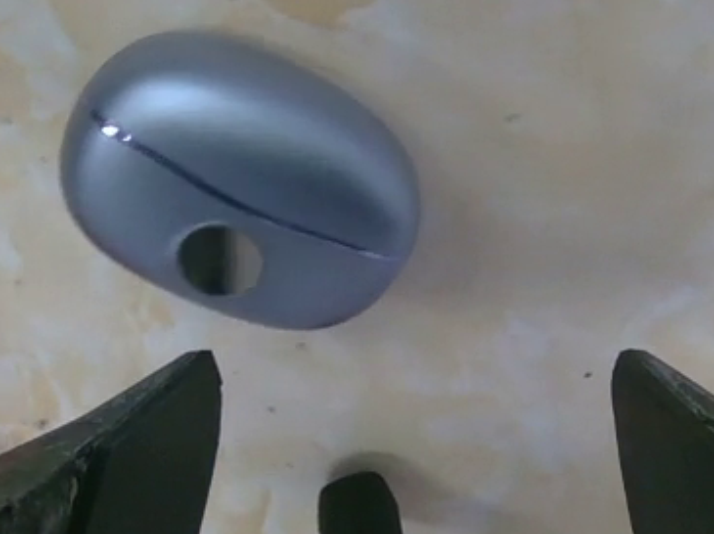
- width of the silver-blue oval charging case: 2.4 inches
